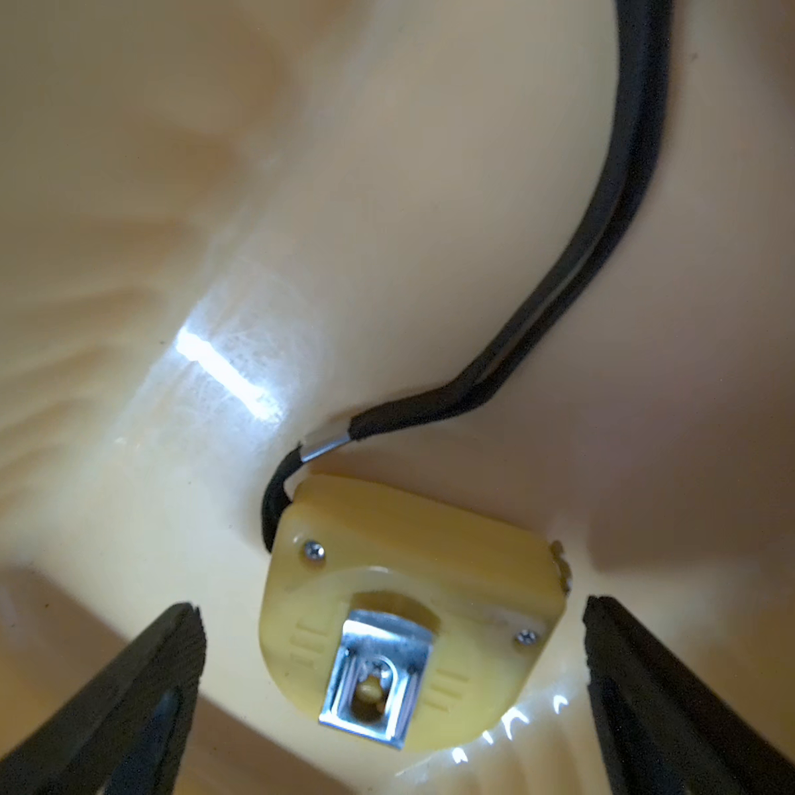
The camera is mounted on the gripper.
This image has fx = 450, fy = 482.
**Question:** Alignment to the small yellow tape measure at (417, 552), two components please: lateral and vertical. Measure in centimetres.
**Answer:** The move is 0.5 centimeters to the right and 2.0 centimeters up.

